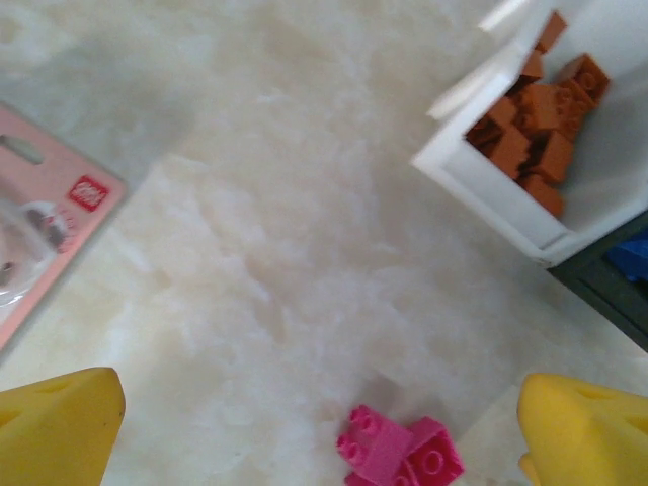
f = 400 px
- If the image were rotated 90 degrees counterclockwise, would the pink lego near column 375, row 444 be above or below the pink-backed blister packet near column 57, row 196? Format: JSON
- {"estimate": "above"}
- Suppose the pink-backed blister packet near column 57, row 196 gets bumped rightward in the photo. Does that move it toward the centre? Format: JSON
- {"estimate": "yes"}
- With scissors working up from the picture's bottom, which of the pink-backed blister packet near column 57, row 196 or the pink lego near column 375, row 444 do they reach first? Format: JSON
- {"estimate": "the pink lego"}
- In top-left-origin pixel coordinates, is the y of the pink-backed blister packet near column 57, row 196 minus the y of the pink lego near column 375, row 444 negative or positive? Format: JSON
- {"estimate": "negative"}
